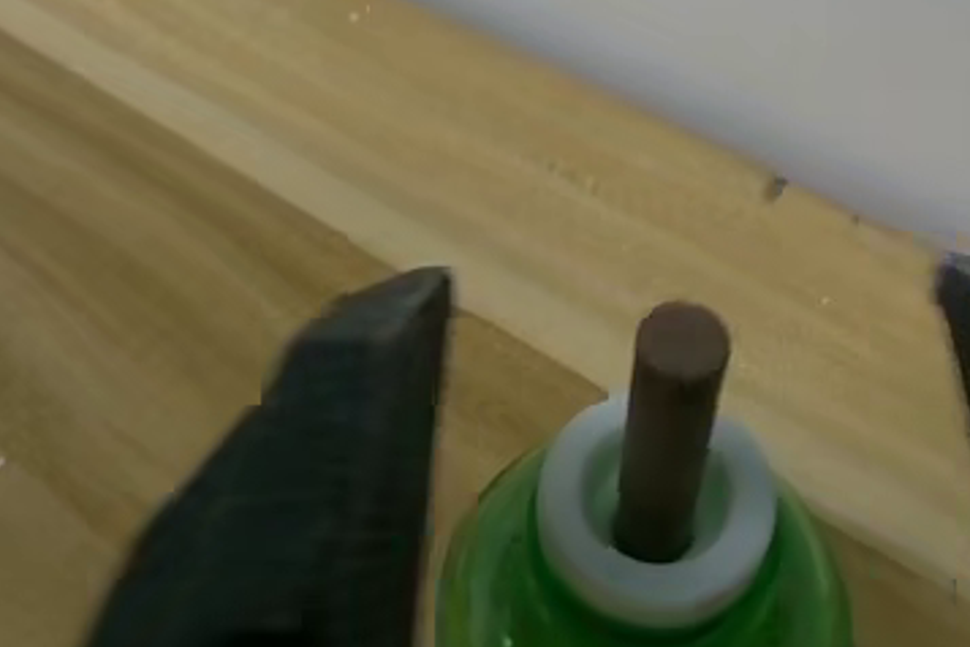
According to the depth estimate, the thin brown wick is 8.7 cm from the camera.
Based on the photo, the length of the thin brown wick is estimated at 2.3 cm.
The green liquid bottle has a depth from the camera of 9.2 cm.
